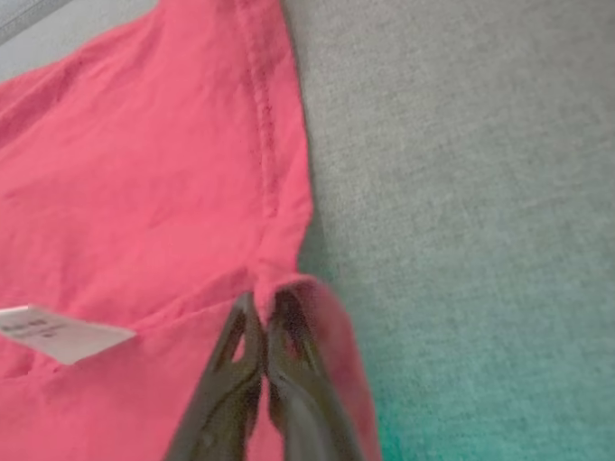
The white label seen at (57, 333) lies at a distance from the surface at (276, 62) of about 123 millimetres.
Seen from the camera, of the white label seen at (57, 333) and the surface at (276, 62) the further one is the surface at (276, 62).
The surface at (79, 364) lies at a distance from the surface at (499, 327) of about 127 millimetres.
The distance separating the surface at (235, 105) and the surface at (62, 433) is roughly 128 millimetres.
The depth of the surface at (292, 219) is 141 millimetres.
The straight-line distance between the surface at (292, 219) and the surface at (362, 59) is 70 millimetres.
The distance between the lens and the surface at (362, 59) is 170 millimetres.
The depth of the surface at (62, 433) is 128 millimetres.
